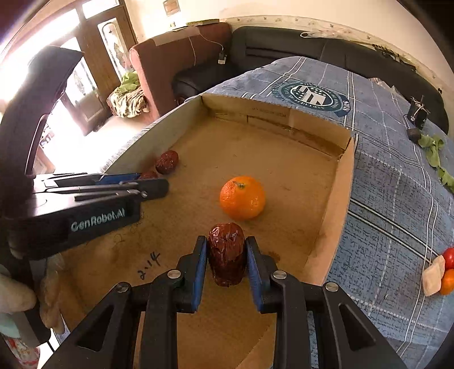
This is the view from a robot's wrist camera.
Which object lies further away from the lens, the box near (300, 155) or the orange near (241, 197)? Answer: box
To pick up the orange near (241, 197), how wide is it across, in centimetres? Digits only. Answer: 3.4
